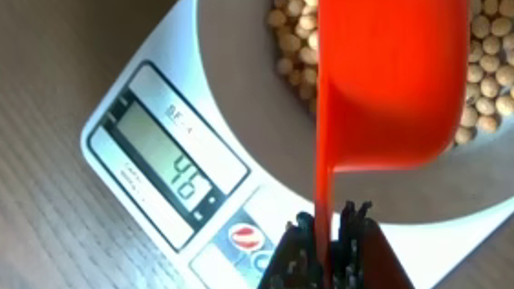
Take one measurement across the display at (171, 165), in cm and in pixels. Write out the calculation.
Actual span ≈ 5.0 cm
Endpoints: (125, 114), (201, 198)
Span in the image = √((201 − 125)² + (198 − 114)²) = 113 px
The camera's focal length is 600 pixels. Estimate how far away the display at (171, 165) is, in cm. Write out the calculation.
Depth = focal length × actual span ÷ span in the image = 600 × 5.0 ÷ 113 = 26.5 cm
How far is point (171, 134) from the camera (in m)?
0.254
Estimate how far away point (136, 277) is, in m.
0.281
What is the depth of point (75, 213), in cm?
29.1
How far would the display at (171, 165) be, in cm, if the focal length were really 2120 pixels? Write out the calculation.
Depth = focal length × actual span ÷ span in the image = 2120 × 5.0 ÷ 113 = 93.8 cm
